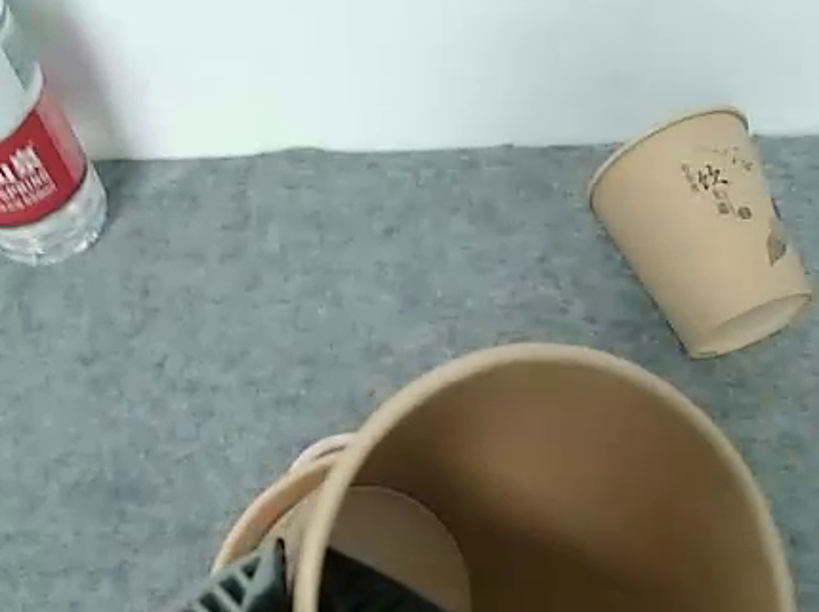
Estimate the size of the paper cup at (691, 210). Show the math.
Physical size ≈ 9.9 cm
Edges: (653, 133), (757, 341)
Size in pixels = √((757 - 653)² + (341 - 133)²) = 233 px
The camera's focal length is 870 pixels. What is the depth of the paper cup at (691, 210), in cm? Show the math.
Distance from the camera = focal length · physical size / size in pixels = 870 · 9.9 / 233 = 37.0 cm
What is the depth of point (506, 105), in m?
0.434
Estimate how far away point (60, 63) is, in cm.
43.2
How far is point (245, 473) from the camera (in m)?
0.370
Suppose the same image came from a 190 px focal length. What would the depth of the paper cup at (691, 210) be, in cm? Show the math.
Distance from the camera = focal length · physical size / size in pixels = 190 · 9.9 / 233 = 8.1 cm
